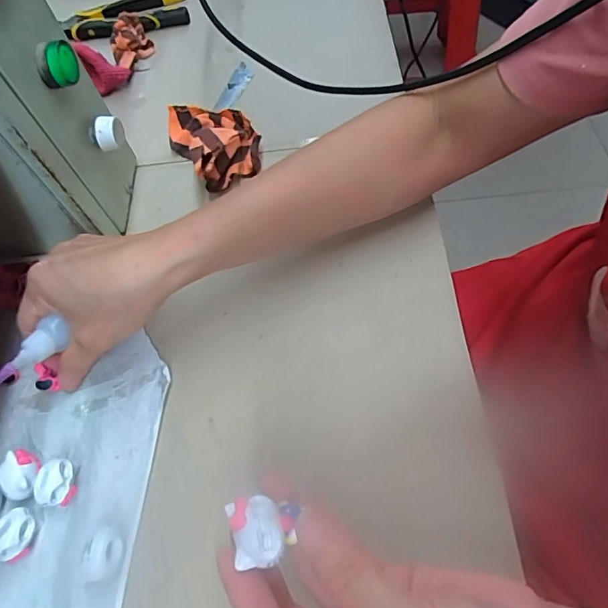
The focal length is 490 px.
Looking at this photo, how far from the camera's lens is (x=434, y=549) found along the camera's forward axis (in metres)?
0.29

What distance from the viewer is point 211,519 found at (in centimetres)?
30.5

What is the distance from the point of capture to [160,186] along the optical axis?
16.33 inches

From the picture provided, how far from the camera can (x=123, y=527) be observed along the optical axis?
0.30m

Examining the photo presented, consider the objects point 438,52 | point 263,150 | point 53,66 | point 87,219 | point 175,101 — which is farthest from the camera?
point 438,52

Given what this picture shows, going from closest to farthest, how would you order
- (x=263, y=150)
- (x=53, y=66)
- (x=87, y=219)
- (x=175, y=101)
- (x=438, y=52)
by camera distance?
(x=53, y=66) → (x=87, y=219) → (x=263, y=150) → (x=175, y=101) → (x=438, y=52)

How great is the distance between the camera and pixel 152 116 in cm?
46.4

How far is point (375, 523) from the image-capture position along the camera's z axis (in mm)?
296

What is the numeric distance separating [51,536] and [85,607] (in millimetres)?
42

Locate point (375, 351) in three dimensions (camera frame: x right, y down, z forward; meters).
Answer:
(0.045, 0.029, 0.342)

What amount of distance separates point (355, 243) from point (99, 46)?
1.304 ft

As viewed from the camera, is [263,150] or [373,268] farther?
[263,150]

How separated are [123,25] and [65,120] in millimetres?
214

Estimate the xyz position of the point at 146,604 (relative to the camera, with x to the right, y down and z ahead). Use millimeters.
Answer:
(-88, 160, 287)

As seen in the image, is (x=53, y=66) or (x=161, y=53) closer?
(x=53, y=66)

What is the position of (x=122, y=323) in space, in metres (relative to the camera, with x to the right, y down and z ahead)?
(-0.109, 0.010, 0.289)

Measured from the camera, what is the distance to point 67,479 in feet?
0.96

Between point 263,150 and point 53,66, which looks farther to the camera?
point 263,150

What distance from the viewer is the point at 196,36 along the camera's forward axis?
0.51m

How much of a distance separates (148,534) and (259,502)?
11.6 centimetres

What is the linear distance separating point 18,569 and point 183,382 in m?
0.13

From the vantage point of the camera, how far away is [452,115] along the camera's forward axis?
0.30 metres

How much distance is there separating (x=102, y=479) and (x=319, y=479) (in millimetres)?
133
